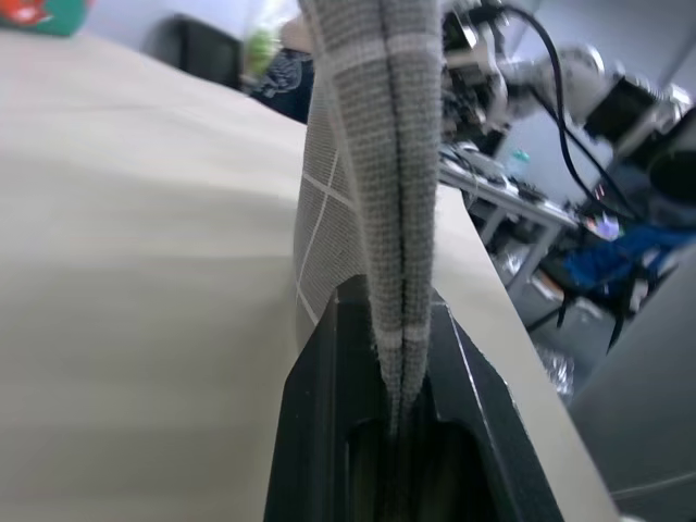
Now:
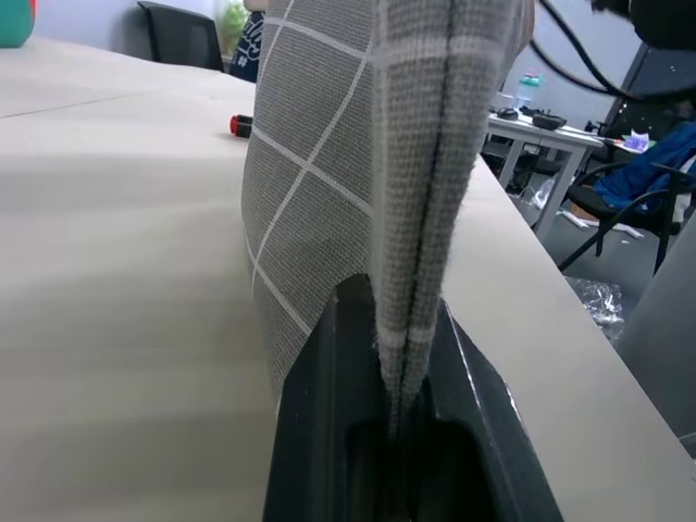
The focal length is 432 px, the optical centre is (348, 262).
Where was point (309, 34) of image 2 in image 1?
hidden
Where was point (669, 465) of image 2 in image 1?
[589, 497]
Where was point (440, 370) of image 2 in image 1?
on the gripper
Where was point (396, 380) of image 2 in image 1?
on the gripper
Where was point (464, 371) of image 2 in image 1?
on the gripper
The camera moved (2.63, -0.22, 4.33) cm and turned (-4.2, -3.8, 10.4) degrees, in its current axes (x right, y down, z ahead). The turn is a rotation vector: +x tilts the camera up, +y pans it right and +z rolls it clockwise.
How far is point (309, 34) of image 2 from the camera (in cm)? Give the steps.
Match in image 1: hidden, so can't triangulate
Depth ≈ 12.0 cm
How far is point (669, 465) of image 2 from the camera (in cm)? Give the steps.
Match in image 1: (589, 497)
Lens distortion: small
Without the rotation = (589, 497) rotated by (4.2, 3.8, -10.4) degrees = (656, 417)
Shift in y = 417 − 465 = -48 px
Pixels from centre = 417 − 262 = 155 px
Depth = (focal length × move down − pixels from centre × move ahead) / shift = (432 × (-0.22) − 155 × 4.33) / (-48) = (-95.04 − 671.15) / (-48) = -766.19 / (-48) = 16.0 cm
